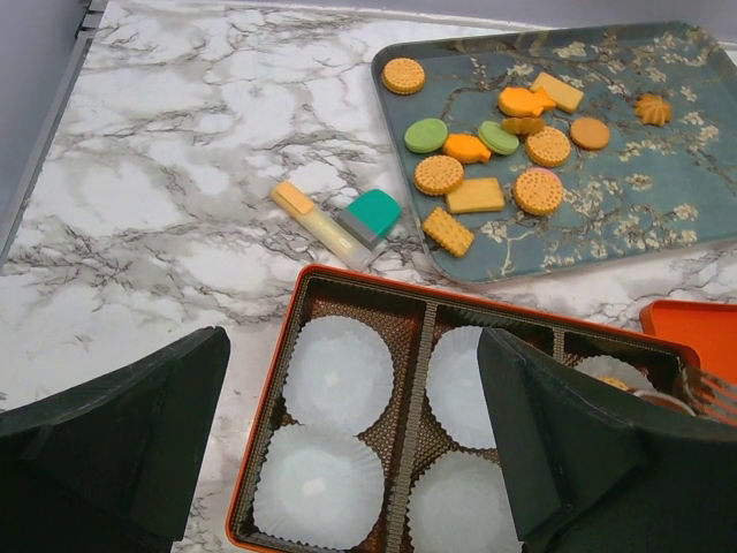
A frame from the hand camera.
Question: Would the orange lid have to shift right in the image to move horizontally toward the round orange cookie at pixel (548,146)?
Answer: No.

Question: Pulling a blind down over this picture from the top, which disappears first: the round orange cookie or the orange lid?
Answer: The round orange cookie.

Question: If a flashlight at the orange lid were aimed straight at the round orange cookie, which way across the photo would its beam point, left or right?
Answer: Left.

